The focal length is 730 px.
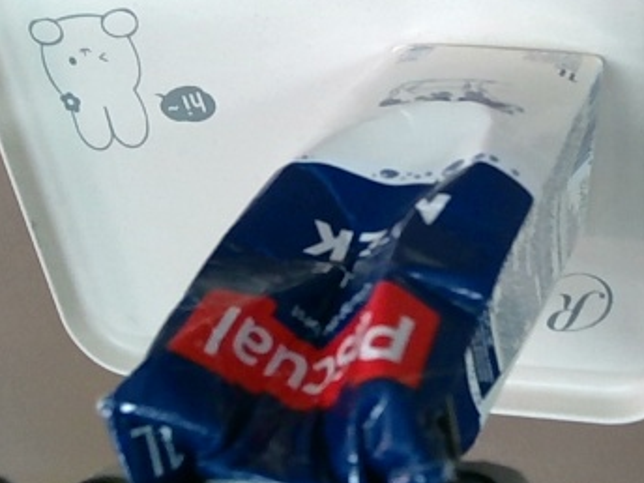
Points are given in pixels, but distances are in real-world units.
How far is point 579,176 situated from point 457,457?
13.2cm

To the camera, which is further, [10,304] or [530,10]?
[10,304]

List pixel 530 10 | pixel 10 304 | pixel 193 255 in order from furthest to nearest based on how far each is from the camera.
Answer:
pixel 10 304
pixel 193 255
pixel 530 10

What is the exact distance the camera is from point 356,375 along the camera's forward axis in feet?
0.378

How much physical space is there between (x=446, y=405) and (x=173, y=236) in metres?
0.256

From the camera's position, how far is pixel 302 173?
0.166 m

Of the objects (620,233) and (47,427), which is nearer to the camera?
(620,233)

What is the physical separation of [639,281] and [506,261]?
153 millimetres

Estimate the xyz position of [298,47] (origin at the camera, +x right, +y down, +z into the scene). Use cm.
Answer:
(-0.9, -7.7, 28.3)

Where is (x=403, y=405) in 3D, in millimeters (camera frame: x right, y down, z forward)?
(12, 24, 109)

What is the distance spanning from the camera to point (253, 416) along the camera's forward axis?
0.119 m

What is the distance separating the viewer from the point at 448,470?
115mm

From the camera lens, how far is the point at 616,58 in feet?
0.769

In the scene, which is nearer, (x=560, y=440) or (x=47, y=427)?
(x=560, y=440)

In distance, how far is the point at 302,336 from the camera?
13.1 centimetres

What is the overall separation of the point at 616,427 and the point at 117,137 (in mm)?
257

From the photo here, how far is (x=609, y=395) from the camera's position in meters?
0.288

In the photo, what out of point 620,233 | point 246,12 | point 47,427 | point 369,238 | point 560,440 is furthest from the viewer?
point 47,427

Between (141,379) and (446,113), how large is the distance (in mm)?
100

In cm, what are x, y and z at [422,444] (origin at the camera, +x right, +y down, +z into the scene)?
(1.5, 2.9, 10.8)

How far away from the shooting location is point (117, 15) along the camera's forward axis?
311mm

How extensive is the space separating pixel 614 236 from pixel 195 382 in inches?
7.62

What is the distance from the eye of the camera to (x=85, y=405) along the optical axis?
0.448 m
